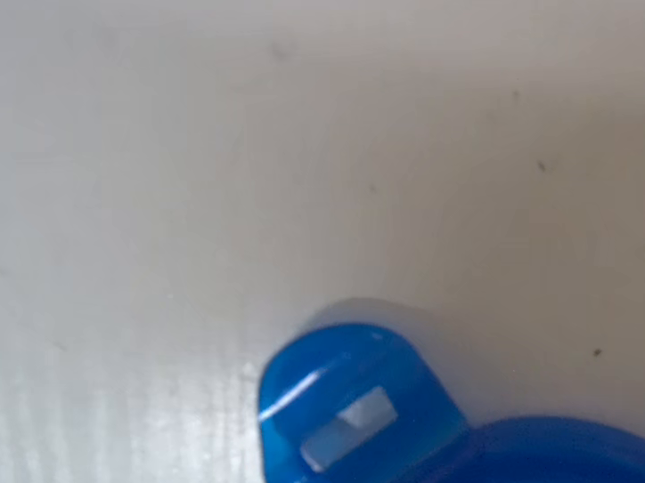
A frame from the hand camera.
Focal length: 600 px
Estimate depth: pixel column 247, row 396. ~0.110m
If I drew a straight line from pixel column 289, row 299 to pixel column 235, row 197, how long would it be? ~0.017m
In this picture, how far from the camera is pixel column 355, row 154? ~0.098m
Along the viewing direction, how far away is pixel column 289, row 299? ~0.105m
Depth of pixel column 235, row 197 from the viewer? ~0.104m
Estimate, in the real 3D scene, the distance from pixel column 322, row 241 to pixel column 51, row 320. ~0.045m
I want to know how far pixel column 51, row 320 is from the camera. ~0.116m
